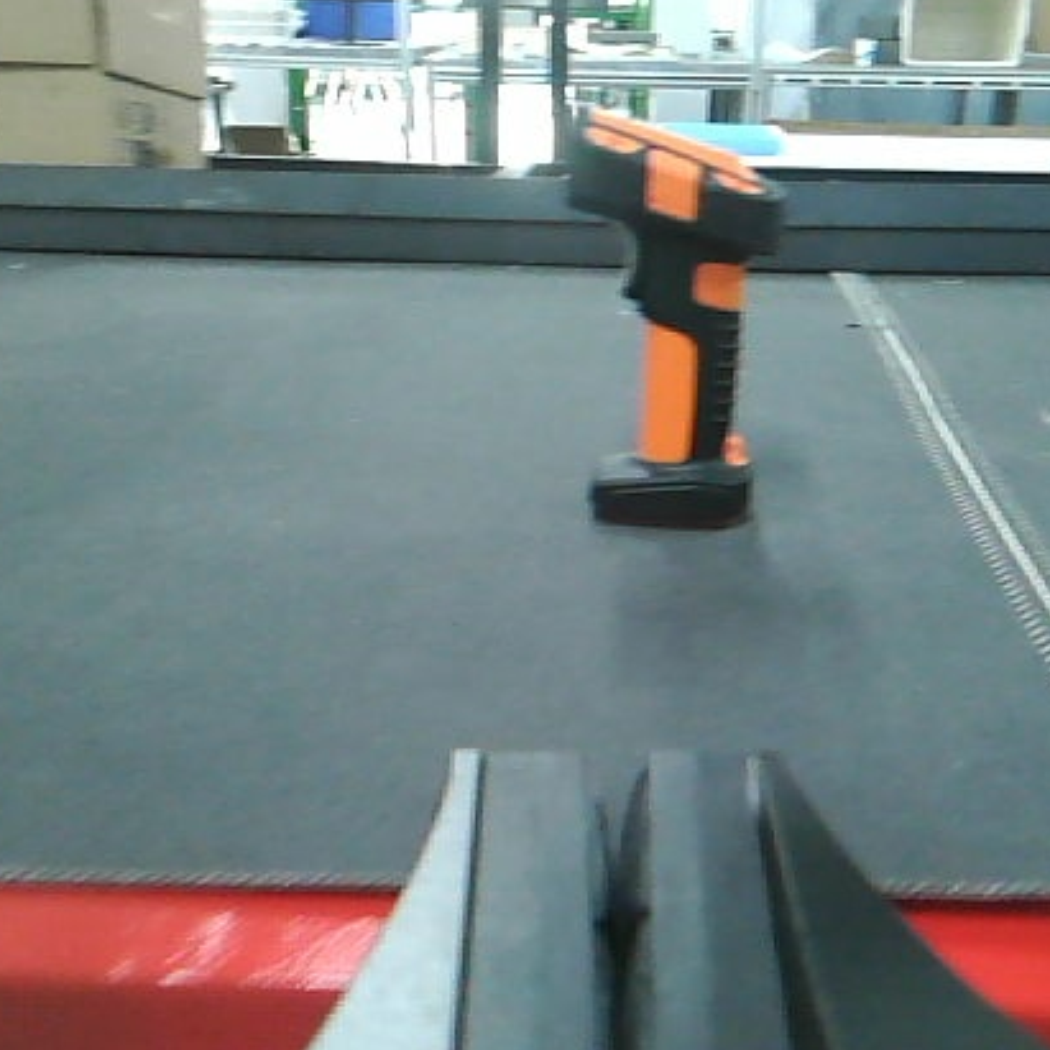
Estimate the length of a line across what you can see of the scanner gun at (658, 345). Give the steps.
True size: about 17.0 cm
Edges: (638, 528), (681, 137)
Apparent size = sqrt((681 - 638)^2 + (528 - 137)^2) = 393 px
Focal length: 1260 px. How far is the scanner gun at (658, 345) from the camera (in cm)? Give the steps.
Distance from the camera = focal length * true size / apparent size = 1260 * 17.0 / 393 = 54.5 cm
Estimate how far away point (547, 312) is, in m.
1.026
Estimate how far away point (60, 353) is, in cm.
84.3
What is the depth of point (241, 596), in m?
0.505
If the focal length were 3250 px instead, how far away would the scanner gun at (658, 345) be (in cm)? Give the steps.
Distance from the camera = focal length * true size / apparent size = 3250 * 17.0 / 393 = 140.6 cm
